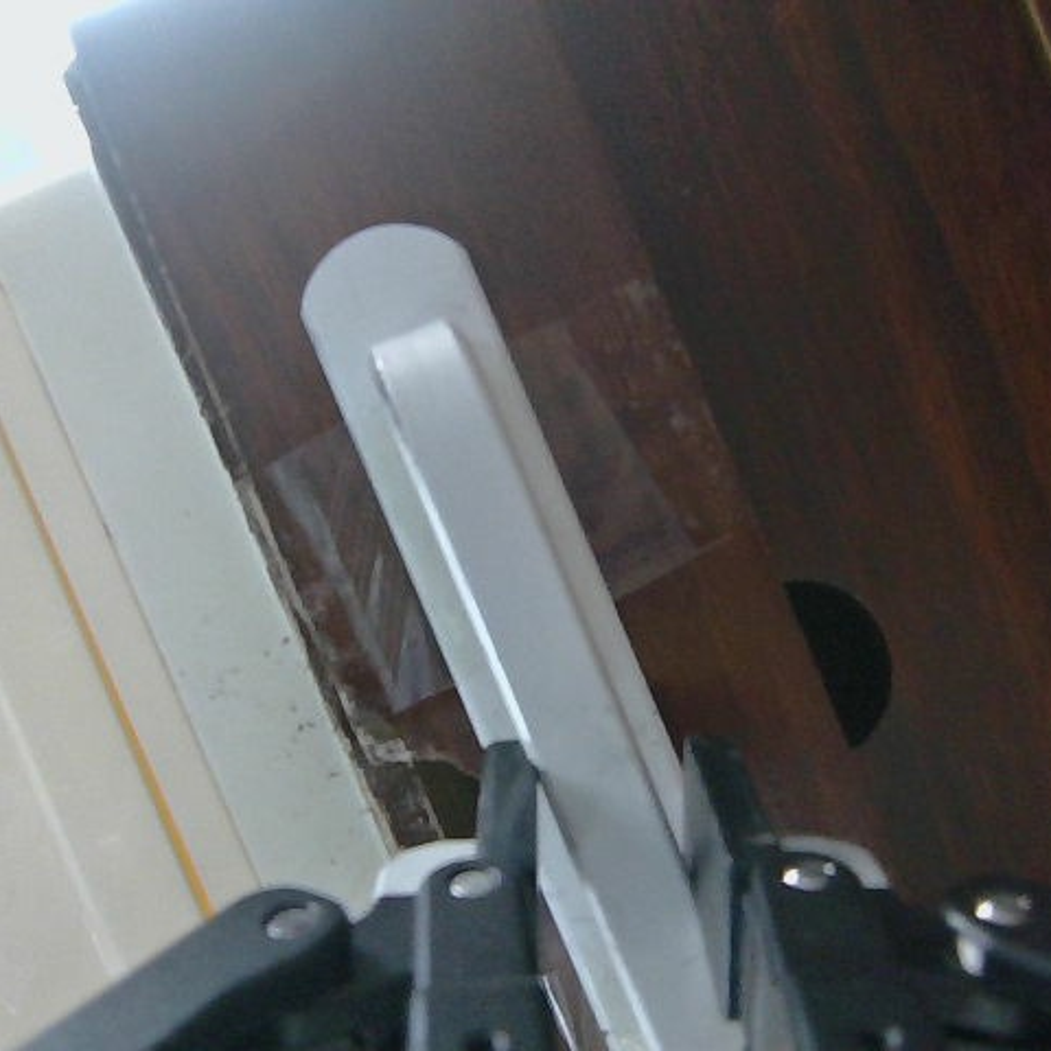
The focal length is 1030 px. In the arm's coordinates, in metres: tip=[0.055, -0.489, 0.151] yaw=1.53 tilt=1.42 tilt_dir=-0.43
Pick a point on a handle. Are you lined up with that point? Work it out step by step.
Handle: at (524, 636)
Where the gripper would land if lowered vertically: (646, 757)
Gap right in the image ≈ -0.023 m
Gap up in the image ≈ 0.016 m
Image right, in the arm's axes = (cos(yaw), sin(yaw)) = (cos(1.53), sin(1.53)) = (0.041, 0.999)
Image up, in the arm's axes = (-sin(yaw), cos(yaw)) = (-0.999, 0.041)
Move = gap right × image right + gap up × image up = -0.023 × (0.041, 0.999) + 0.016 × (-0.999, 0.041) = (-0.017, -0.022) m
New position = tip + move = (0.055, -0.489) + (-0.017, -0.022) = (0.038, -0.511) m
Length of the move = √((-0.017)² + (-0.022)²) = 0.028 m
Lined up (within 0.02 m)? 0.028 ≥ 0.02, so no
